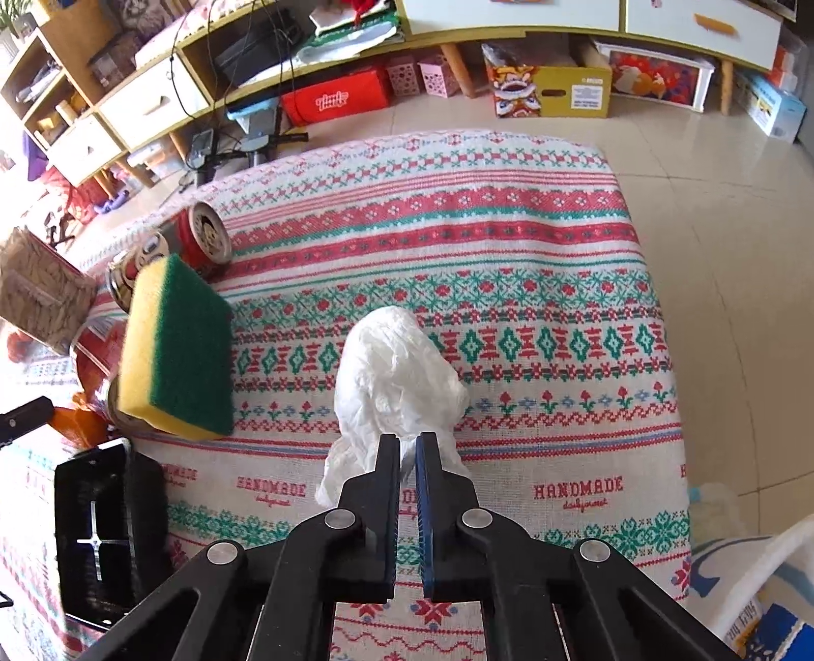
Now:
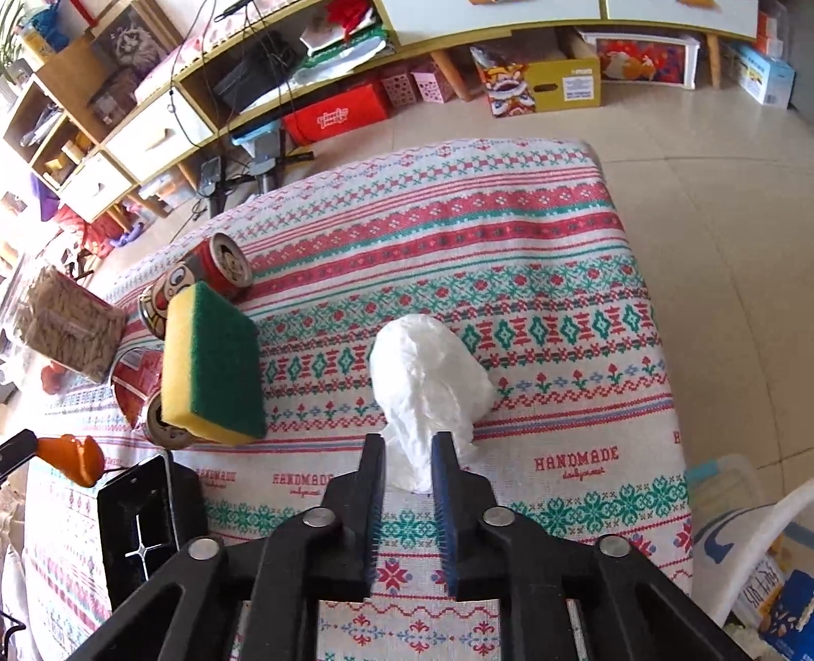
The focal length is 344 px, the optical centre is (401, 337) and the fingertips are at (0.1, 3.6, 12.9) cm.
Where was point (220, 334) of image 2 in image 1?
[189, 315]
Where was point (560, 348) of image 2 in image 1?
[568, 365]
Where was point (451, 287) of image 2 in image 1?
[452, 285]
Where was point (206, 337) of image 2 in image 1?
[174, 317]
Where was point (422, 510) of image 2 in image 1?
[405, 534]
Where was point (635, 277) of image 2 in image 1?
[650, 296]
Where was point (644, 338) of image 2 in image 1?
[657, 361]
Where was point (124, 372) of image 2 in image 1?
[90, 342]
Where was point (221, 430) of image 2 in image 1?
[181, 424]
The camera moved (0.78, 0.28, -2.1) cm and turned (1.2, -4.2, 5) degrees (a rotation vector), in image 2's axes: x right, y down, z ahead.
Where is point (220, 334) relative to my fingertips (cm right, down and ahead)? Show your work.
Same point in image 1: (189, 315)
Lens distortion: too large to triangulate
Depth ≈ 18.0 cm
Right of the camera ≈ -10.5 cm
Down from the camera ≈ -0.2 cm
From the fingertips = (right, down, depth) - fingertips = (-10.5, -0.2, 18.0) - (0.1, 3.6, 12.9) = (-10.6, -3.8, 5.1) cm
Would the fingertips close on that exact spot? no
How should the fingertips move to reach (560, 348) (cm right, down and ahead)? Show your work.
Same point in image 1: (568, 365)
Lens distortion: small
Corrected for the turn = (568, 365) rotated by (-1.2, 4.2, -5) degrees = (603, 357)
Shift in x = 603 - 560 = 43 px
Pixels from centre = 603 - 401 = 202 px
Depth = (focal length × move right - pixels from centre × move ahead) / shift = (344 × 0.78 - 202 × (-2.1)) / 43 = (268.32 - (-424.2)) / 43 = 692.52 / 43 = 16.1 cm
Right of the camera ≈ 8.0 cm
Down from the camera ≈ 0.5 cm
From the fingertips = (right, down, depth) - fingertips = (8.0, 0.5, 16.1) - (0.1, 3.6, 12.9) = (7.9, -3.1, 3.2) cm
Would the fingertips close on that exact spot? no
